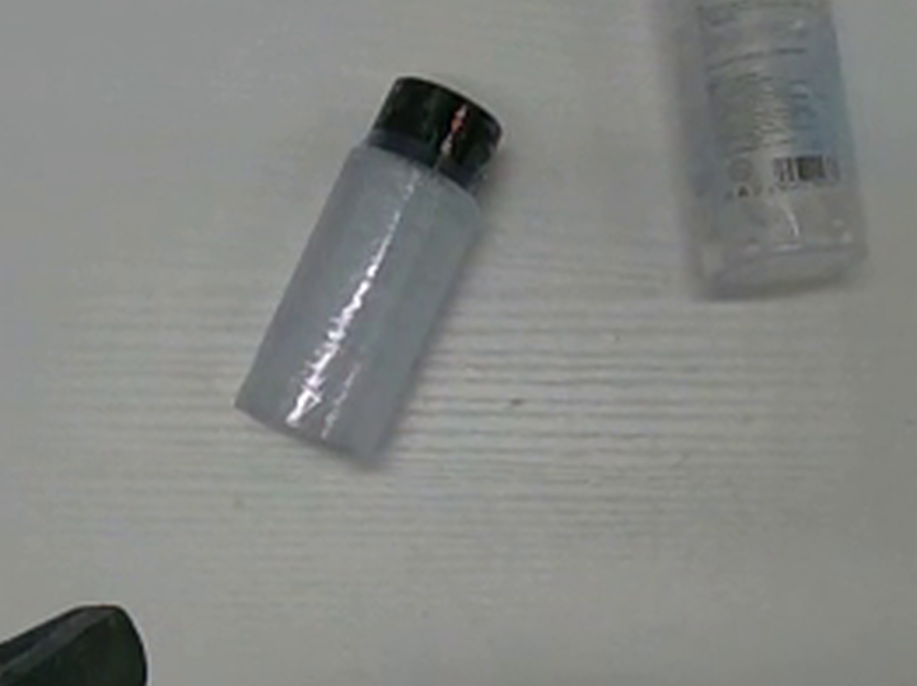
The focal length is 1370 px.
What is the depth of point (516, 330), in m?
0.35
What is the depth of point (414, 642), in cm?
34.5
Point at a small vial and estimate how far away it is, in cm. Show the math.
Location: (369, 295)
Edges: (304, 436), (460, 96)
Span in the image = √((460 - 304)² + (436 - 96)²) = 374 px
Real span ≈ 8.9 cm
Distance = focal length · real span / span in the image = 1370 · 8.9 / 374 = 32.6 cm
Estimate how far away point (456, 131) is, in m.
0.32
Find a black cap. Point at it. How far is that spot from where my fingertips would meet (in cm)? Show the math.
Where the fingertips would meet: at (541, 640), depth ≈ 14.9 cm
Black cap: at (432, 120), depth ≈ 32.4 cm
Ahead = object depth - fingertip depth = 32.4 - 14.9 = 17.5 cm
Right of the fingertips ≈ -3.2 cm
Down from the fingertips ≈ -10.3 cm
Distance = √(ahead² + right² + down²) = √(17.5² + (-3.2)² + (-10.3)²) = 20.6 cm
